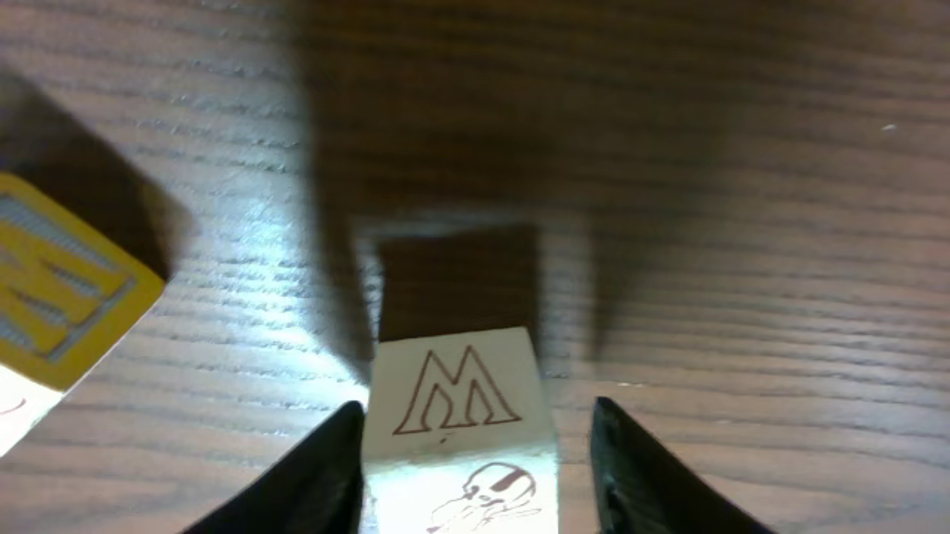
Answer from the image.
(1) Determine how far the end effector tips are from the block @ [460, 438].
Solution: That's about 0.8 inches.
